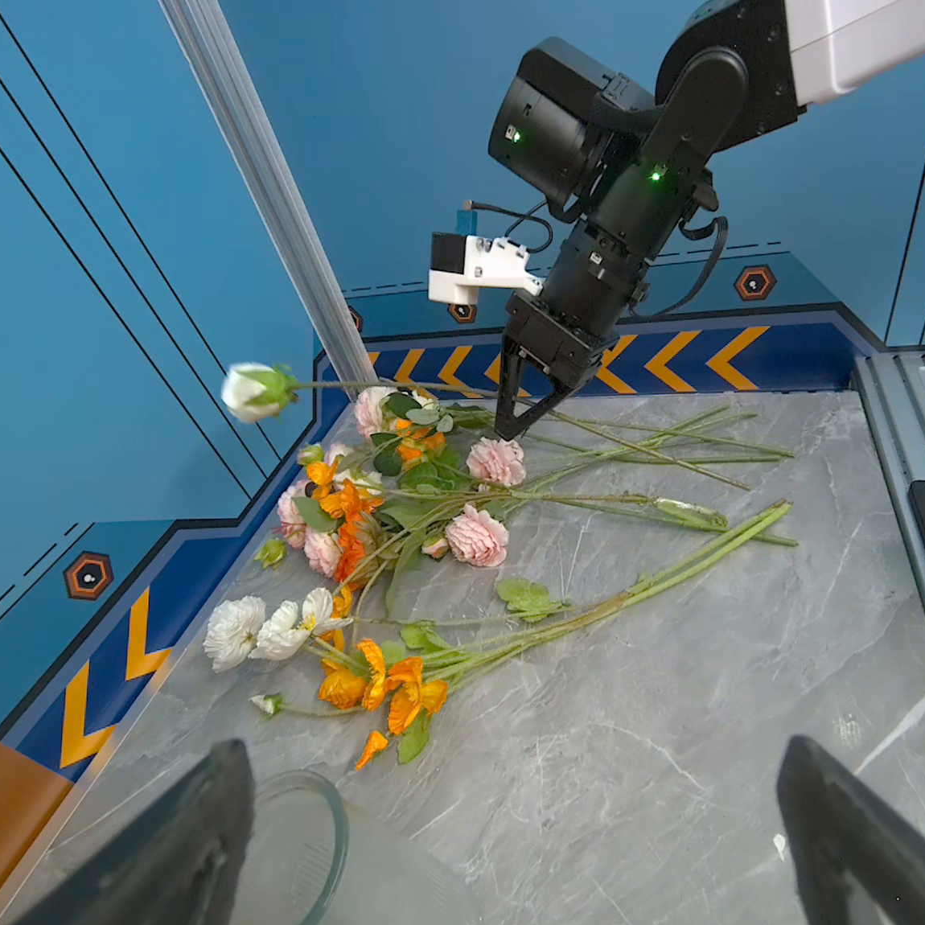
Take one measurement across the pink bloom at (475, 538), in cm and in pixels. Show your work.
Physical span ~ 6.6 cm
Endpoints: (452, 520), (503, 560)
Span in pixels = sqrt((503 - 452)**2 + (560 - 520)**2) = 65 px
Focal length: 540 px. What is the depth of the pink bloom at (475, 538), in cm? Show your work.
Depth = focal length * physical span / span in pixels = 540 * 6.6 / 65 = 54.8 cm
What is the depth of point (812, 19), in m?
0.246
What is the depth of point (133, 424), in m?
0.580
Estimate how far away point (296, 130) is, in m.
0.687
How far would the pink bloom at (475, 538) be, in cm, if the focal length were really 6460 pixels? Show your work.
Depth = focal length * physical span / span in pixels = 6460 * 6.6 / 65 = 655.9 cm
